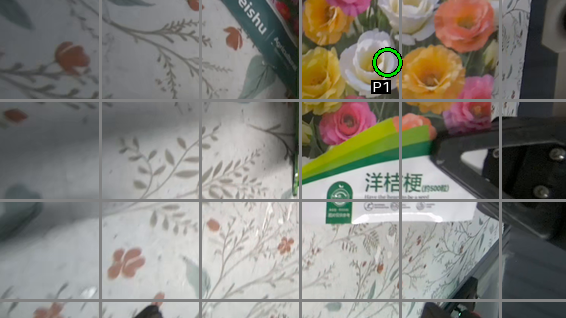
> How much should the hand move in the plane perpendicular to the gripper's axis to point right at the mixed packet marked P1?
Right: 57 mm; up: 74 mm.
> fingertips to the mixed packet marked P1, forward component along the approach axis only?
Approximately 91 mm.
